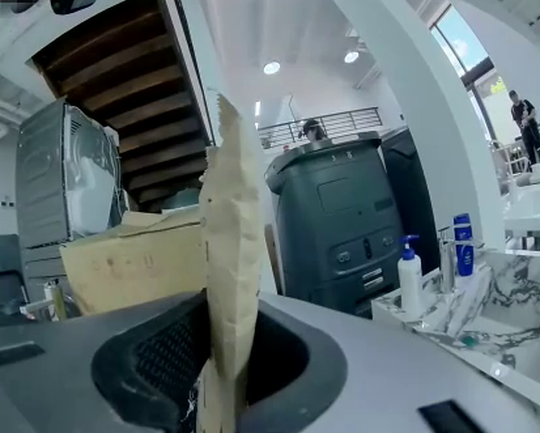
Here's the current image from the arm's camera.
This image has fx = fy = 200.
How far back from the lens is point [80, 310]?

44.3 centimeters.

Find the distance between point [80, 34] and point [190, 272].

203.3 centimeters.

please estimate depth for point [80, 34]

70.7 centimeters.

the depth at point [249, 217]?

6.8 centimeters.

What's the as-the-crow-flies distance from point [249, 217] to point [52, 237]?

119.4 centimeters.

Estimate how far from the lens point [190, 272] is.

45.2 centimeters.

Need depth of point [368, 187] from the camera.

85.7 centimeters.

